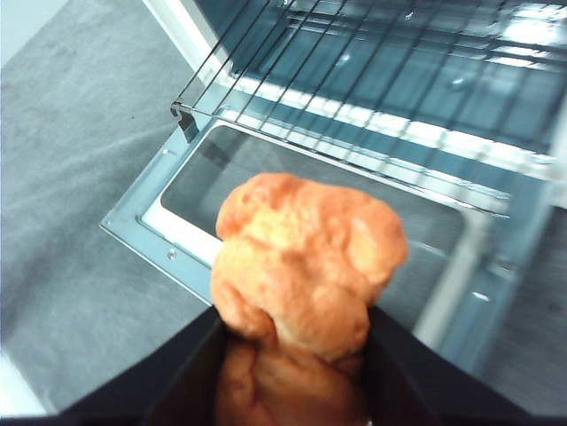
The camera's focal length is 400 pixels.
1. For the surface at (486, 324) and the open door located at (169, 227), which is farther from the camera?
open door located at (169, 227)
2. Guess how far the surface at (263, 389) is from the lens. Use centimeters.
9.3
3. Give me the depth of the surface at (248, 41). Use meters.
0.364
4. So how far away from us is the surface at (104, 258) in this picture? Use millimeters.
375
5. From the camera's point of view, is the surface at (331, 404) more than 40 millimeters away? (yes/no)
Yes
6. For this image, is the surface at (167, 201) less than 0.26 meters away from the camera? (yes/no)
No
